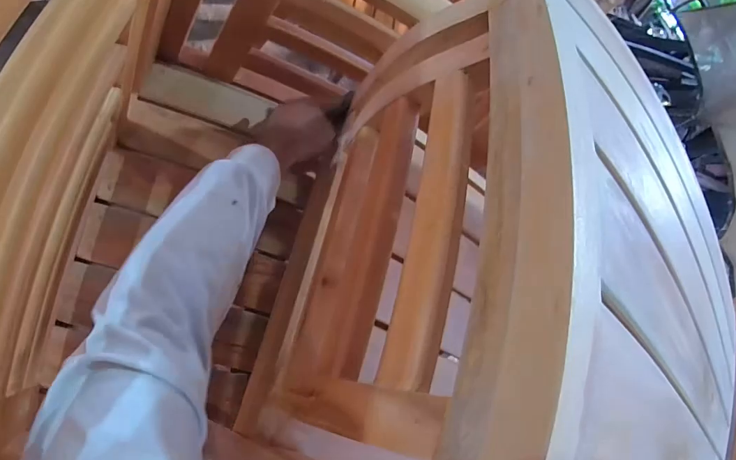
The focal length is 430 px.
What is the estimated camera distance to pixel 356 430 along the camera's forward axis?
9.45 inches

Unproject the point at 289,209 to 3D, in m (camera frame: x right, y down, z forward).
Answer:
(-0.113, -0.030, 0.617)

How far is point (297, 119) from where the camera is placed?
0.480 m

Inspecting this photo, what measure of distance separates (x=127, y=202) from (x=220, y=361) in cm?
24.0

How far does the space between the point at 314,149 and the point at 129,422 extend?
1.178 feet

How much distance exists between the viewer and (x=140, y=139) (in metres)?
0.501

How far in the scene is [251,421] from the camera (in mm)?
375

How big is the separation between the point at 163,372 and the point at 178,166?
0.389 m

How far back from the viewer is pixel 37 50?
142mm

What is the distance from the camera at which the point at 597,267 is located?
6.84 inches

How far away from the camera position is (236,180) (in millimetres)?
358

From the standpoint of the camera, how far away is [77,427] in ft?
0.557

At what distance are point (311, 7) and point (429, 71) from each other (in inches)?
9.31

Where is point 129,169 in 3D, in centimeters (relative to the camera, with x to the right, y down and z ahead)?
(-29.9, -8.8, 49.0)

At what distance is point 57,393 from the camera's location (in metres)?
0.192

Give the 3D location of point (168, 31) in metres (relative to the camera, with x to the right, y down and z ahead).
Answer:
(-0.248, -0.283, 0.496)
